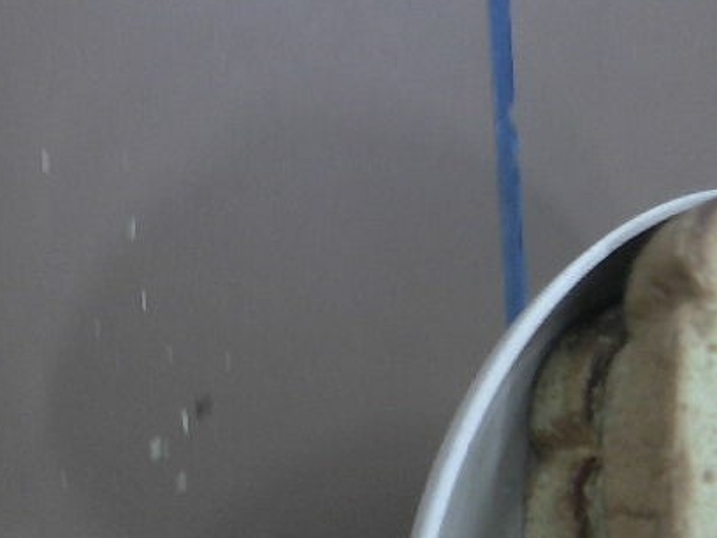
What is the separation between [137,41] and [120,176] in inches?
1.55

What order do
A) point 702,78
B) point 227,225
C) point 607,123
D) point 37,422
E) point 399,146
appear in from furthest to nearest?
point 702,78 → point 607,123 → point 399,146 → point 227,225 → point 37,422

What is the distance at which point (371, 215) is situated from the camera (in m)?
0.258

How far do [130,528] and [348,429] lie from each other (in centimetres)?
6.8

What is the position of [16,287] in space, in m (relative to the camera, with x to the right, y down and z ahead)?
(-0.088, 0.005, 0.208)

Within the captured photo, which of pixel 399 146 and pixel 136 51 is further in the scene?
pixel 399 146

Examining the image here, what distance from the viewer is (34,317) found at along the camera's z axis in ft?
0.687

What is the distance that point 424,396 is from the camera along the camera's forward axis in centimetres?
26.0

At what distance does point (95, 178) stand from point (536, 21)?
16.9 cm

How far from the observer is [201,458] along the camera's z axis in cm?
22.6

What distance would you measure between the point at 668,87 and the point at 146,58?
8.12 inches

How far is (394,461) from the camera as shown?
0.829 feet

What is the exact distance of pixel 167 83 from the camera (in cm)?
23.0

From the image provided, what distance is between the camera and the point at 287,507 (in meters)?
0.236

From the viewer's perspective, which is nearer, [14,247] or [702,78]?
[14,247]

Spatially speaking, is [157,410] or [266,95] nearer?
[157,410]

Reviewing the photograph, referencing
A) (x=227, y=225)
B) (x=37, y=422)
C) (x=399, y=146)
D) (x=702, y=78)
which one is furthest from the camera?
(x=702, y=78)

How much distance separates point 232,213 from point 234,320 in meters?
0.031

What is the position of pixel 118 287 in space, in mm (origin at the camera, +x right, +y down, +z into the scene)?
(-65, 5, 220)

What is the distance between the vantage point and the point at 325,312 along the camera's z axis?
248 mm

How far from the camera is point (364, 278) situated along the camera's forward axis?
0.837 feet

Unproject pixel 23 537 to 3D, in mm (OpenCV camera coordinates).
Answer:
(-84, 67, 205)

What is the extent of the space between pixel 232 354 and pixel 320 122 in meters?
0.076
